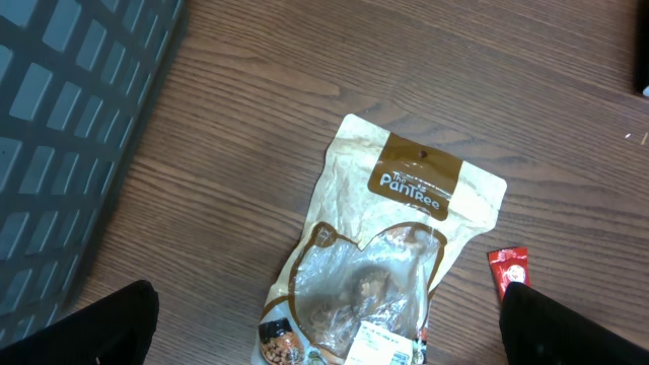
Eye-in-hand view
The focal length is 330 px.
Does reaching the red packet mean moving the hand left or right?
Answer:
right
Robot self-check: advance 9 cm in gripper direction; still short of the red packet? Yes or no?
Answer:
yes
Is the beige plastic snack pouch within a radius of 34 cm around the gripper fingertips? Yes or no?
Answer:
yes
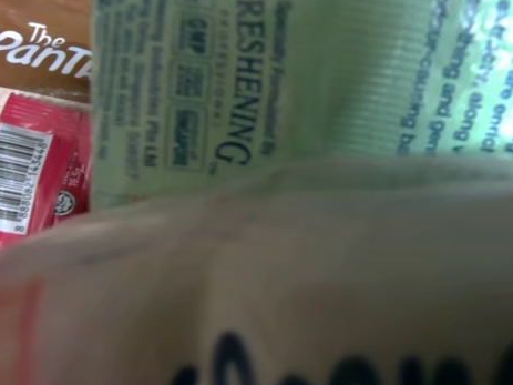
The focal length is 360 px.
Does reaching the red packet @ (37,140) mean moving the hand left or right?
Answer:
left
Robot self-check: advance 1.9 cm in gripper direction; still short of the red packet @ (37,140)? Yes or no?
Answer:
yes
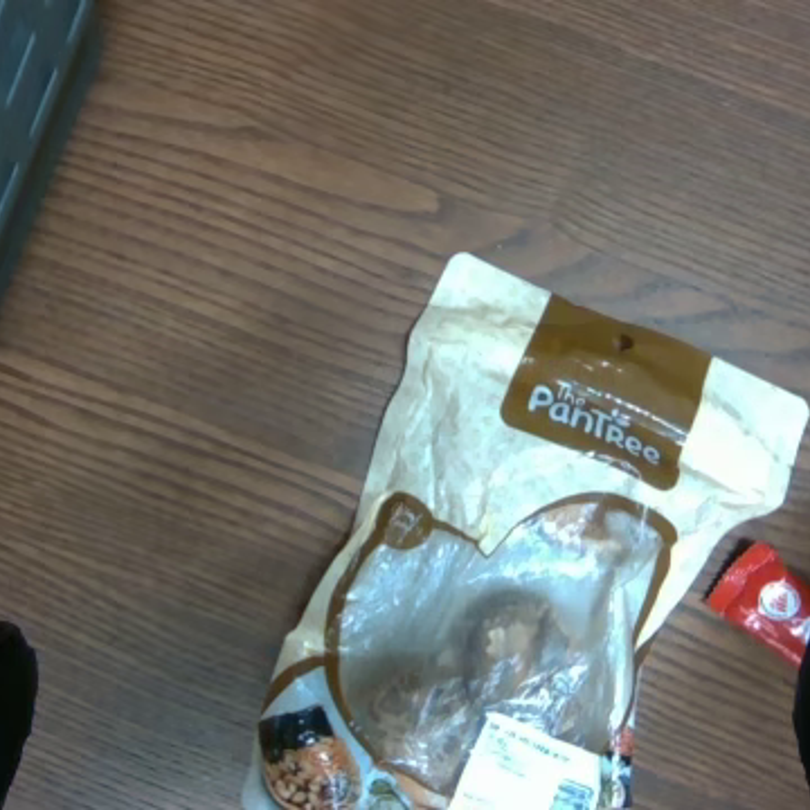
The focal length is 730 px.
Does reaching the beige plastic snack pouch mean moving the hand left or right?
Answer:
right
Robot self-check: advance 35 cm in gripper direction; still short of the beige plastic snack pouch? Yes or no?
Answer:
no
